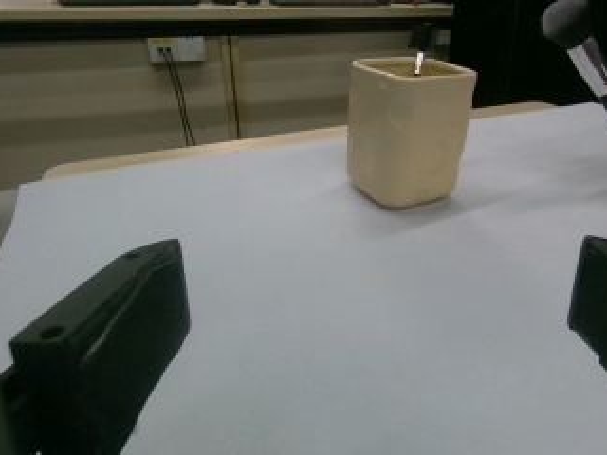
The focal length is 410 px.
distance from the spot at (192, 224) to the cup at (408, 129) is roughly 18.2 cm
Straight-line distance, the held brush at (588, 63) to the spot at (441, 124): 14.6 cm.
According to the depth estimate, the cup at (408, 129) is 30.1 cm from the camera.
